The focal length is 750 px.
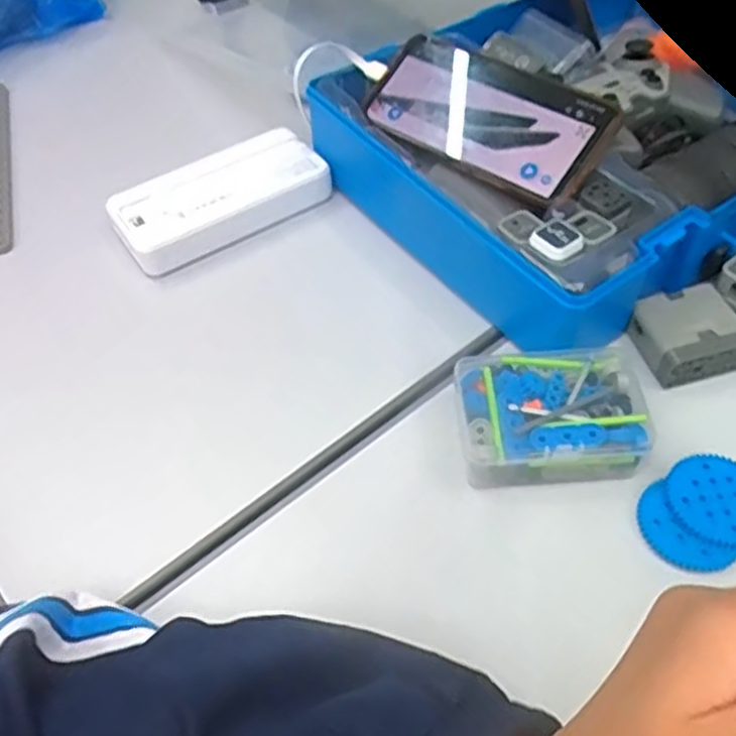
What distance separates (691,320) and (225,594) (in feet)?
0.974

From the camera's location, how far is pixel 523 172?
44.9cm

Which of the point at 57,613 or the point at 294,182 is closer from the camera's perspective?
the point at 57,613

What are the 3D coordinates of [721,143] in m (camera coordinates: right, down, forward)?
(0.212, -0.134, 0.447)

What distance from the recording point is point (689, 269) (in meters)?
0.447

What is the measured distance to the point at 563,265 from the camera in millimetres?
393

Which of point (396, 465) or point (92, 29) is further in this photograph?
point (92, 29)

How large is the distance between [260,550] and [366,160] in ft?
0.840

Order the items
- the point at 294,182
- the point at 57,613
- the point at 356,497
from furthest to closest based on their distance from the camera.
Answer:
the point at 294,182
the point at 356,497
the point at 57,613

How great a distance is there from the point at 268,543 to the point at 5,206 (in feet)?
1.094

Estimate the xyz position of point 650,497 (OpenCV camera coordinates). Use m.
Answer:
(0.144, 0.066, 0.380)

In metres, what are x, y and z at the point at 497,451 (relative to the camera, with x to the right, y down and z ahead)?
(0.065, 0.042, 0.373)

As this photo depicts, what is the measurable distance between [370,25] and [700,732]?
0.686 metres

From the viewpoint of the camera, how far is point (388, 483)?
15.80 inches

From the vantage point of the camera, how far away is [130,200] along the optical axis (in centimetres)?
51.0

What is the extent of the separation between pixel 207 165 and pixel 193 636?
0.345m

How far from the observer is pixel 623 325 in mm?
435

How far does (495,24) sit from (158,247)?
312 millimetres

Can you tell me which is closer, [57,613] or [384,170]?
[57,613]

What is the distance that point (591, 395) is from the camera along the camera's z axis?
1.273 ft

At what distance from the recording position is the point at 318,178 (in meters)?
0.523

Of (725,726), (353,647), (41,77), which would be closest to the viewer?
(725,726)

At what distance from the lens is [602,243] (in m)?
0.410
